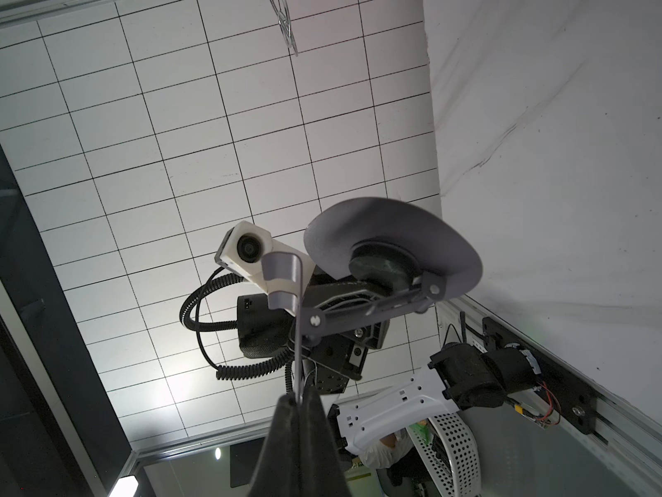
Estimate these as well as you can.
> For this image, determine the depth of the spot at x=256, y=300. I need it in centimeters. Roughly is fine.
Depth: 28 cm.
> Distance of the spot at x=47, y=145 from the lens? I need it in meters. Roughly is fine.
Close to 0.57 m.
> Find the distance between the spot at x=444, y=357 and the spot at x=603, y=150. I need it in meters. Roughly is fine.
Roughly 0.32 m in a straight line.
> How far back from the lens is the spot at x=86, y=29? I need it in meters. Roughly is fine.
0.54 m, roughly.
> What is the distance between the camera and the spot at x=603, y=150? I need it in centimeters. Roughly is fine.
Depth: 33 cm.
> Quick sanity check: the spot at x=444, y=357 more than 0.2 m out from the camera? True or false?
True
